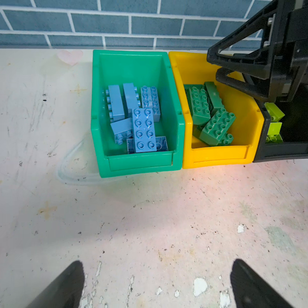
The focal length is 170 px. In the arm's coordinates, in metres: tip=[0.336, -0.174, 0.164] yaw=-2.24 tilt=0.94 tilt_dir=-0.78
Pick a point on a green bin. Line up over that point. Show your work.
Green bin: pixel (139, 164)
Where the gripper would land: (137, 264)
Offset right in the picture ≈ -0.004 m
Offset up in the picture ≈ 0.118 m
Picture right, in the arm's axes = (cos(yaw), sin(yaw)) = (cos(-2.24), sin(-2.24)) = (-0.620, -0.784)
Picture up, in the arm's axes = (-sin(yaw), cos(yaw)) = (0.784, -0.620)
Move = offset right × picture right + offset up × picture up = -0.004 × (-0.620, -0.784) + 0.118 × (0.784, -0.620) = (0.095, -0.070) m
Target = tip + move = (0.336, -0.174) + (0.095, -0.070) = (0.431, -0.244) m
Distance to move = √(0.095² + (-0.070)²) = 0.118 m
Lined up to begin with (within 0.02 m)? 0.118 ≥ 0.02, so no
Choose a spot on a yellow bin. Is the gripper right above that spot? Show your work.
Yellow bin: pixel (217, 157)
Where the gripper would land: (137, 264)
Offset right in the picture ≈ 0.115 m
Offset up in the picture ≈ 0.137 m
Picture right, in the arm's axes = (cos(yaw), sin(yaw)) = (cos(-2.24), sin(-2.24)) = (-0.620, -0.784)
Picture up, in the arm's axes = (-sin(yaw), cos(yaw)) = (0.784, -0.620)
Move = offset right × picture right + offset up × picture up = 0.115 × (-0.620, -0.784) + 0.137 × (0.784, -0.620) = (0.036, -0.175) m
Target = tip + move = (0.336, -0.174) + (0.036, -0.175) = (0.372, -0.349) m
Distance to move = √(0.036² + (-0.175)²) = 0.179 m
Lined up (within 0.02 m)? 0.179 ≥ 0.02, so no
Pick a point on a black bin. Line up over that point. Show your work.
Black bin: pixel (290, 151)
Where the gripper would land: (137, 264)
Offset right in the picture ≈ 0.250 m
Offset up in the picture ≈ 0.156 m
Picture right, in the arm's axes = (cos(yaw), sin(yaw)) = (cos(-2.24), sin(-2.24)) = (-0.620, -0.784)
Picture up, in the arm's axes = (-sin(yaw), cos(yaw)) = (0.784, -0.620)
Move = offset right × picture right + offset up × picture up = 0.250 × (-0.620, -0.784) + 0.156 × (0.784, -0.620) = (-0.033, -0.293) m
Target = tip + move = (0.336, -0.174) + (-0.033, -0.293) = (0.303, -0.467) m
Distance to move = √((-0.033)² + (-0.293)²) = 0.295 m
Lined up to begin with (within 0.02 m)? 0.295 ≥ 0.02, so no
